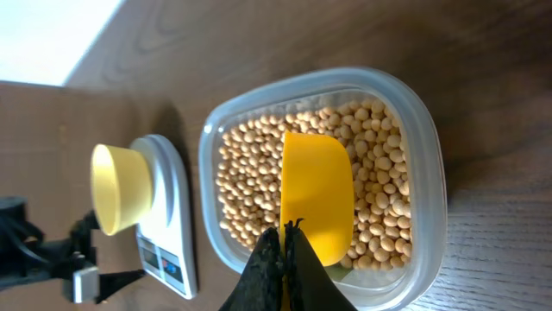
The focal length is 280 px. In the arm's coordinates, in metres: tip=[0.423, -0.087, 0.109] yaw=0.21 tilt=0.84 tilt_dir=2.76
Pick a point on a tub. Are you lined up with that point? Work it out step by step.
Tub: at (428, 173)
Spot straight below the gripper: (368, 220)
Offset right in the picture ≈ 0.035 m
Offset up in the picture ≈ 0.028 m
Picture right, in the arm's axes = (cos(yaw), sin(yaw)) = (cos(0.21), sin(0.21)) = (0.978, 0.208)
Picture up, in the arm's axes = (-sin(yaw), cos(yaw)) = (-0.208, 0.978)
Move = offset right * picture right + offset up * picture up = 0.035 * (0.978, 0.208) + 0.028 * (-0.208, 0.978) = (0.028, 0.035) m
New position = tip + move = (0.423, -0.087) + (0.028, 0.035) = (0.451, -0.052) m
Length of the move = sqrt(0.028^2 + 0.035^2) = 0.045 m
Lined up (within 0.02 m)? 0.045 >= 0.02, so no
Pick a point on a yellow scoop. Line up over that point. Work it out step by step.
Yellow scoop: at (318, 190)
Spot straight below the gripper: (368, 220)
Offset right in the picture ≈ 0.001 m
Offset up in the picture ≈ 0.020 m
Picture right, in the arm's axes = (cos(yaw), sin(yaw)) = (cos(0.21), sin(0.21)) = (0.978, 0.208)
Picture up, in the arm's axes = (-sin(yaw), cos(yaw)) = (-0.208, 0.978)
Move = offset right * picture right + offset up * picture up = 0.001 * (0.978, 0.208) + 0.020 * (-0.208, 0.978) = (-0.003, 0.020) m
New position = tip + move = (0.423, -0.087) + (-0.003, 0.020) = (0.420, -0.067) m
Length of the move = sqrt((-0.003)^2 + 0.020^2) = 0.02022 m
Already lined up (within 0.02 m)? 0.02022 >= 0.02, so no
